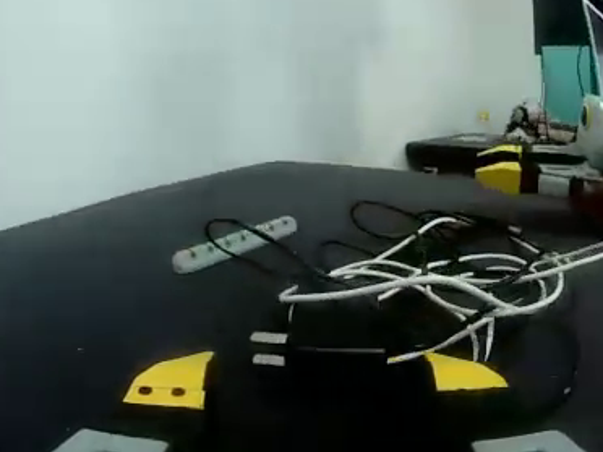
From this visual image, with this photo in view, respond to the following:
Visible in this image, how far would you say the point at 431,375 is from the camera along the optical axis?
7.2 centimetres

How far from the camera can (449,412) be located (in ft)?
0.183

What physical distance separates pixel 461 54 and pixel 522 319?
1.811 m

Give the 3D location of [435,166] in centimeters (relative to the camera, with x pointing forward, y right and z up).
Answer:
(123.8, 51.3, 22.8)

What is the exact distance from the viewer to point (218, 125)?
2.053 ft

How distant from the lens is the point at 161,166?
55.5 cm

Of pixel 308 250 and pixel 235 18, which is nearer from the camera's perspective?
pixel 308 250

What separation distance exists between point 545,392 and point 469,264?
0.139 m

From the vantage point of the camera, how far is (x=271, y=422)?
9.1 centimetres

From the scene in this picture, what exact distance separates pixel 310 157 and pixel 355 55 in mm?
351

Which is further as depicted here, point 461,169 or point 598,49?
point 461,169

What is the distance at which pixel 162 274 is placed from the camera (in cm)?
24.1

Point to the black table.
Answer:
(8,319)

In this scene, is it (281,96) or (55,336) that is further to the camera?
(281,96)

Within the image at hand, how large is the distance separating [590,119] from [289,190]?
0.396 meters

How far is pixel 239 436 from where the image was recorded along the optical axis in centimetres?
8.6

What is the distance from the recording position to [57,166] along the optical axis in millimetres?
410

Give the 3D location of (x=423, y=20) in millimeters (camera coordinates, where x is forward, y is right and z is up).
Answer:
(1168, 496, 847)

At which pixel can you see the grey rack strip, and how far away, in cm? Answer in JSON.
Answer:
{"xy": [232, 242], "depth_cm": 27.8}

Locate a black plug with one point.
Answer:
[342,341]
